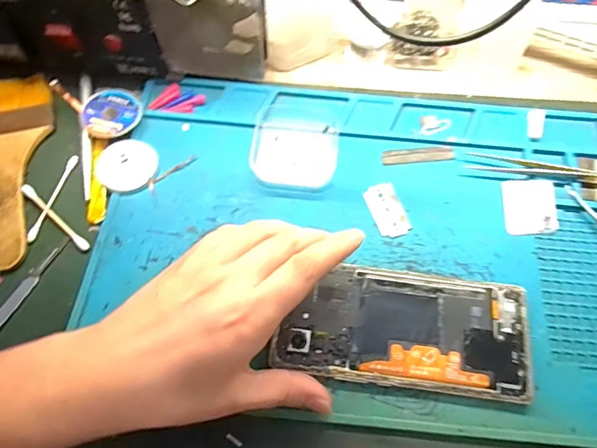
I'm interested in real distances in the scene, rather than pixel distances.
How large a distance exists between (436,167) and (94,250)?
25.7cm

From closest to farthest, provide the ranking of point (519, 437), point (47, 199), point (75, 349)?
point (75, 349) < point (519, 437) < point (47, 199)

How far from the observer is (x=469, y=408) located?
0.26 metres

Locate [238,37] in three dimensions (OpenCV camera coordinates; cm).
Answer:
(-4.6, -14.4, 33.3)

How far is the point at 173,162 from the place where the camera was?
333 millimetres

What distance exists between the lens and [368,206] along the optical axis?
317 mm

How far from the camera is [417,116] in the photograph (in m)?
0.35

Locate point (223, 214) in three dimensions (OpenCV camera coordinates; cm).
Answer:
(-5.5, -0.7, 31.6)

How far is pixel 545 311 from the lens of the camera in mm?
284

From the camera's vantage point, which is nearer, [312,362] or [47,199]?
[312,362]

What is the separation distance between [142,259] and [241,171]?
9.5 cm

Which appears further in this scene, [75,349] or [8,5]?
[8,5]

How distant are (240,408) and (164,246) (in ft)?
0.42

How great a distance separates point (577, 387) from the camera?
263 mm

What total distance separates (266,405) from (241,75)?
265 mm

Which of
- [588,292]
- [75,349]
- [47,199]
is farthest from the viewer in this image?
[47,199]

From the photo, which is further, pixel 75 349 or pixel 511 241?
pixel 511 241

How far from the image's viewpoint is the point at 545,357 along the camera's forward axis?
0.27 metres

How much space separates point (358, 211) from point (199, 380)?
0.524ft

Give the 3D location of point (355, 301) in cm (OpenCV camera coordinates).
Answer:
(3.8, 5.1, 28.1)

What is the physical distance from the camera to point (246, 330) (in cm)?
22.0

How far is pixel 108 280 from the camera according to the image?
29.7cm

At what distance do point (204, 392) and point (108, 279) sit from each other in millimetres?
119
